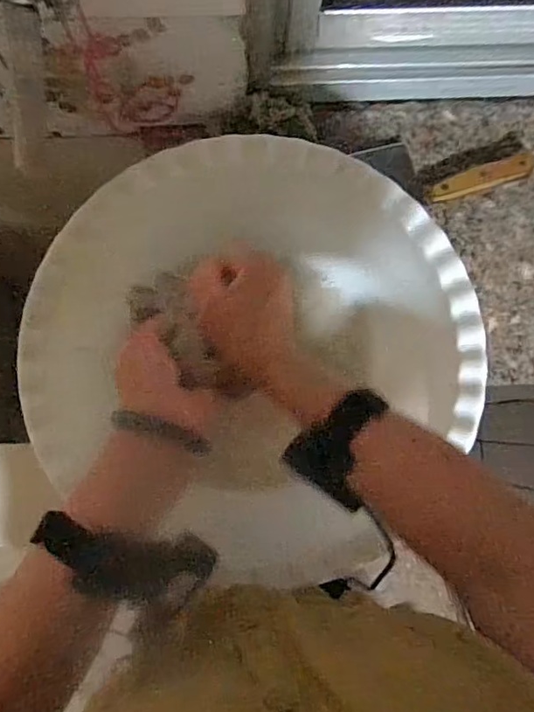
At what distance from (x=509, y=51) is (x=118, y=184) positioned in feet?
1.514

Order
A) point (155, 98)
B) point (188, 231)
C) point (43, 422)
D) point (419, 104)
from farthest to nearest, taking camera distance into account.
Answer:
point (419, 104) → point (155, 98) → point (188, 231) → point (43, 422)

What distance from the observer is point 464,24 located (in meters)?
0.588

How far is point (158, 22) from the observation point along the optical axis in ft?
1.548

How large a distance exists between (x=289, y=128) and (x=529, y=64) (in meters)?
0.286

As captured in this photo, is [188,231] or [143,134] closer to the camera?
[188,231]

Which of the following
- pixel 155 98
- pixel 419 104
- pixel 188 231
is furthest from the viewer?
pixel 419 104

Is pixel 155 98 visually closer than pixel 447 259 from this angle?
No

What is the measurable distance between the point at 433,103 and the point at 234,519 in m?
0.516

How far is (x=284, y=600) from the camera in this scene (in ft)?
1.162

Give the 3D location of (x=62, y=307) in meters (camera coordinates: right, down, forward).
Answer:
(-0.176, -0.042, 0.457)

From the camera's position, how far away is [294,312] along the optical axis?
56.5 centimetres

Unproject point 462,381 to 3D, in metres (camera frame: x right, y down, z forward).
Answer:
(0.162, 0.022, 0.453)

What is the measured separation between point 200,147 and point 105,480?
0.978 ft

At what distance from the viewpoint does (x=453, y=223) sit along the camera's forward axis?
60.9 cm

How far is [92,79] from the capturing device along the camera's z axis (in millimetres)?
527

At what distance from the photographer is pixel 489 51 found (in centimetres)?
60.9

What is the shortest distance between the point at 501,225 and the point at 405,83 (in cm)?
19.4

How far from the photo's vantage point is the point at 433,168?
62.6cm

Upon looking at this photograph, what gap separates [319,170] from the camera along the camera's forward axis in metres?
0.488

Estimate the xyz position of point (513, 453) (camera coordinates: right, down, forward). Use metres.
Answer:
(0.317, 0.127, 0.701)

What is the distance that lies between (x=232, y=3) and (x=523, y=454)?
59.7 cm

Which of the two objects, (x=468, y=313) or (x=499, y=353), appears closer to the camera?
(x=468, y=313)
